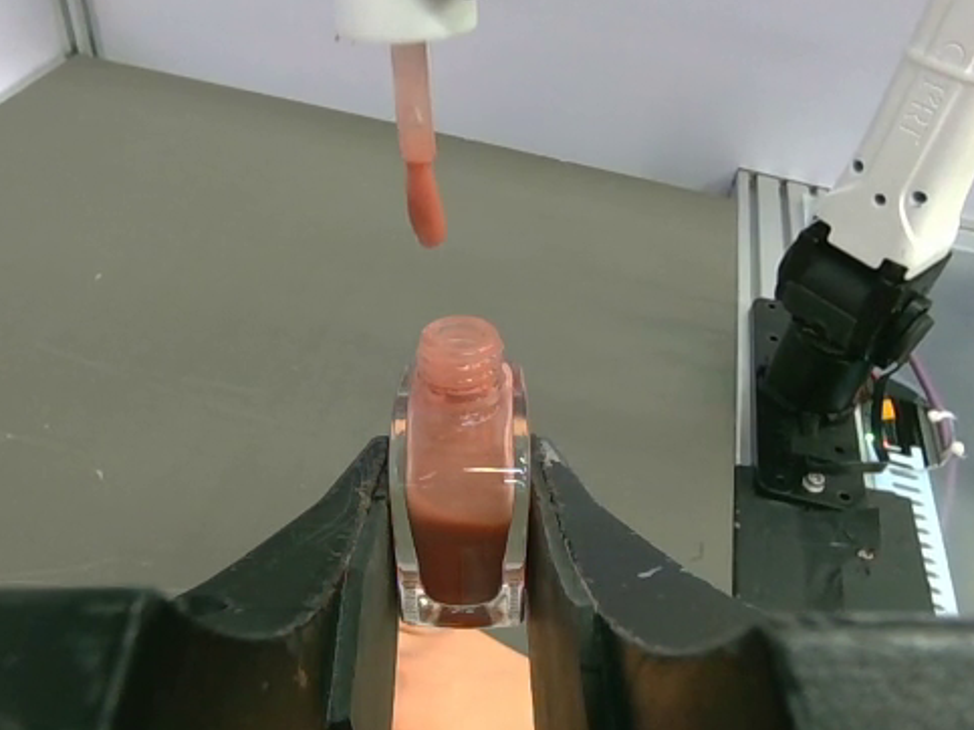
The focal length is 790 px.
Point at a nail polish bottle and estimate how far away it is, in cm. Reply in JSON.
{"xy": [458, 436], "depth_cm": 11.3}
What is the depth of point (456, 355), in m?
0.11
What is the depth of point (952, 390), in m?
0.59
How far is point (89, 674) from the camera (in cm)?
3.4
